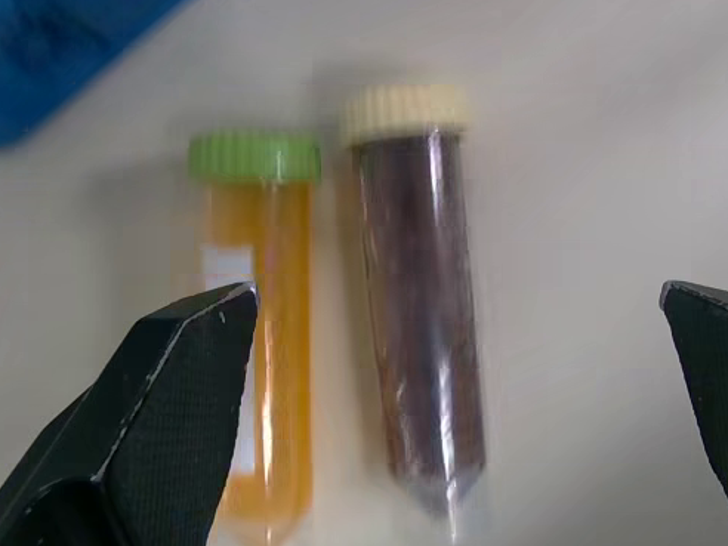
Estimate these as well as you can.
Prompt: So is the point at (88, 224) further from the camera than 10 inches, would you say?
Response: No

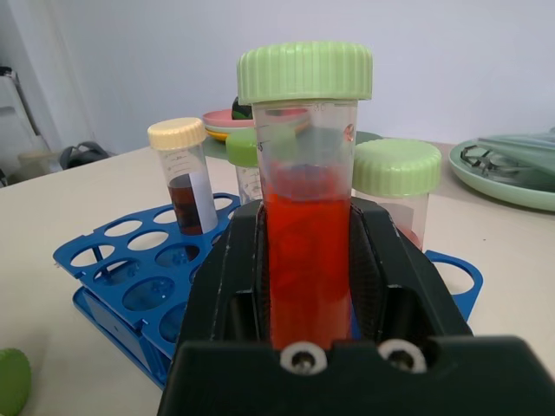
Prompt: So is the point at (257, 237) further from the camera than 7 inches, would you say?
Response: No

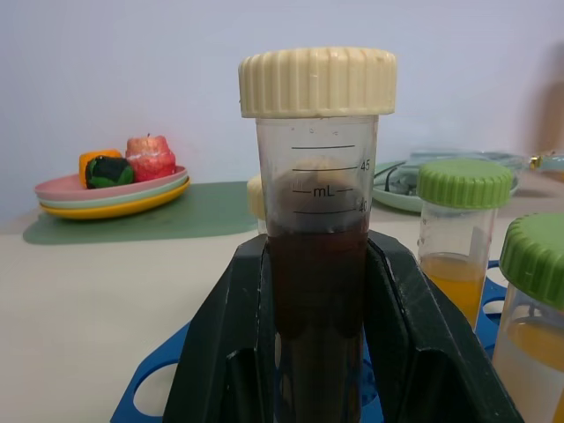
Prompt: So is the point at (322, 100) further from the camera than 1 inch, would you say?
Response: Yes

